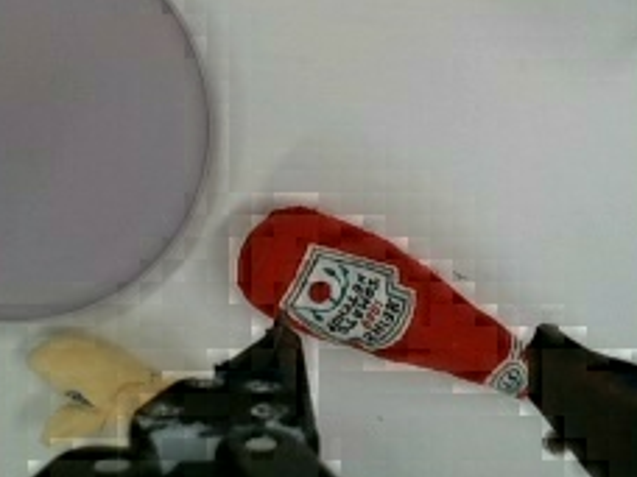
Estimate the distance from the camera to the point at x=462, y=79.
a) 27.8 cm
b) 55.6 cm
b
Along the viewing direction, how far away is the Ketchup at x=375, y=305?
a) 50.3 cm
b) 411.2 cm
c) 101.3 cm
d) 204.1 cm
a
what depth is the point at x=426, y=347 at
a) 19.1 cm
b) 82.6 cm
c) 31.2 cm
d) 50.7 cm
d
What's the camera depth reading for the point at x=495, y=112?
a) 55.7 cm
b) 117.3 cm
a
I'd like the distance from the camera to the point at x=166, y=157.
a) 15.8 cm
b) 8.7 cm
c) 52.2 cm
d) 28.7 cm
c
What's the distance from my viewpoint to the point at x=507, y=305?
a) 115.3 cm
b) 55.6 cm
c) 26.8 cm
b
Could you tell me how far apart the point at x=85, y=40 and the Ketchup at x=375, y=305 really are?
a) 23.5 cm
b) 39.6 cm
a
